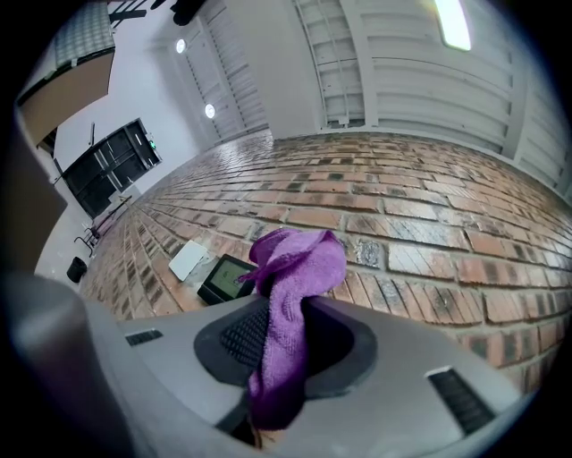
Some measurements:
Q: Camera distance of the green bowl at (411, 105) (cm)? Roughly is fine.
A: not in frame
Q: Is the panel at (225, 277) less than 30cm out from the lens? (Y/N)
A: Y
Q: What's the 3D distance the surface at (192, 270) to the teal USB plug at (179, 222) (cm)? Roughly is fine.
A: no teal USB plug in this image
